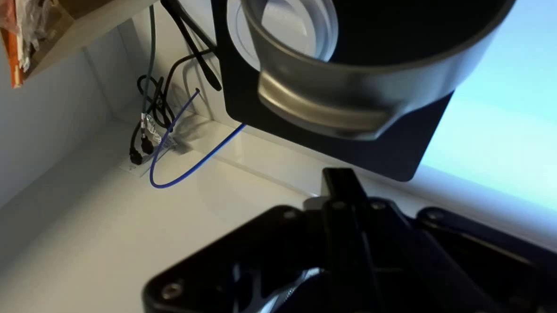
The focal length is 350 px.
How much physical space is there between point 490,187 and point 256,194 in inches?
20.00

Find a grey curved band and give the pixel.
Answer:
(375, 89)

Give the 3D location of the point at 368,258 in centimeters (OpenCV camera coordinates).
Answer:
(2.4, 2.7, 9.3)

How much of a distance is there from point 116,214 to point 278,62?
0.779 meters

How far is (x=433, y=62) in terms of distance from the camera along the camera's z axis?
13.0 cm

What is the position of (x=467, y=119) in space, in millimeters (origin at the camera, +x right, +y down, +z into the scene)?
(346, -69, 639)

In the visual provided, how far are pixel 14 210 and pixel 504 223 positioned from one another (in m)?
1.127

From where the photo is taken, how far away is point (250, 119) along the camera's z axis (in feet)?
1.210

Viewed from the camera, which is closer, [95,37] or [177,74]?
[95,37]

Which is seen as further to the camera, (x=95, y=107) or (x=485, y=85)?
(x=95, y=107)

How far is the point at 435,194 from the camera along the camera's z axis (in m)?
0.815

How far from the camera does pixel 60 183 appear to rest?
2.820 ft

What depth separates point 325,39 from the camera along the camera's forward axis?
252 millimetres

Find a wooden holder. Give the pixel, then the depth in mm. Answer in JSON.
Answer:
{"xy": [87, 12], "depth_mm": 268}

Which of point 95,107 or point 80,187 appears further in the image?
point 95,107

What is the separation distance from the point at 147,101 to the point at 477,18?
2.784ft

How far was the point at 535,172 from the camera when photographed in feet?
2.129

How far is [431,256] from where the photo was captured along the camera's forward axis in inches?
3.65

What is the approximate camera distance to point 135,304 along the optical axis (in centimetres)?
7.9
